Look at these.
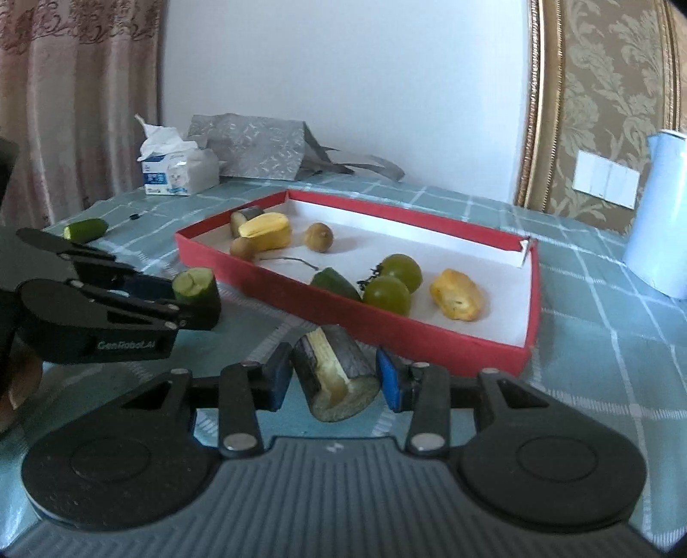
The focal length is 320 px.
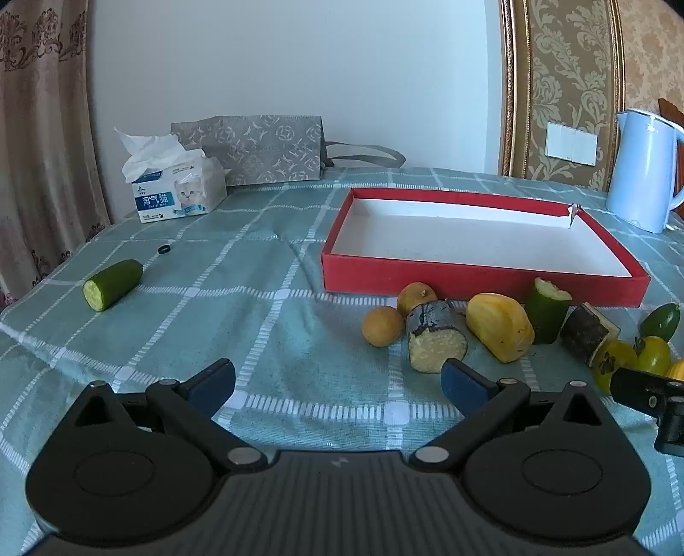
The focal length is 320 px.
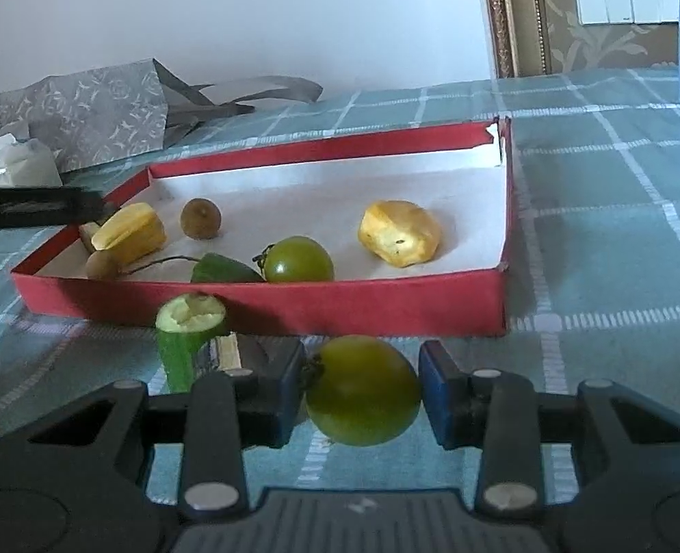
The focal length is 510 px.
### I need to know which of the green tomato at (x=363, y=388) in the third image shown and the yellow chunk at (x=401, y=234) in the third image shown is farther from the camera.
The yellow chunk.

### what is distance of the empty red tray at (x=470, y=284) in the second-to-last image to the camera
23.2 centimetres.

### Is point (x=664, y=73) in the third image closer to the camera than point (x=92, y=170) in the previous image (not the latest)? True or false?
True.

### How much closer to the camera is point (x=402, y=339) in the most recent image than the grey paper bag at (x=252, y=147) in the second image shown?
28.9 centimetres.

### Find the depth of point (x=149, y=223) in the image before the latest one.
43.9 centimetres.

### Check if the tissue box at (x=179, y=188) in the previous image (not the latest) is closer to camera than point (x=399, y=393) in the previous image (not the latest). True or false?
False.

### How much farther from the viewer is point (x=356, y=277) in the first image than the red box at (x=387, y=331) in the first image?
8.9 centimetres.

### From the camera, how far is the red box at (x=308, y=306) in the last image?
22.9 centimetres.

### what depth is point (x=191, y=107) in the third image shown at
64.2 centimetres.

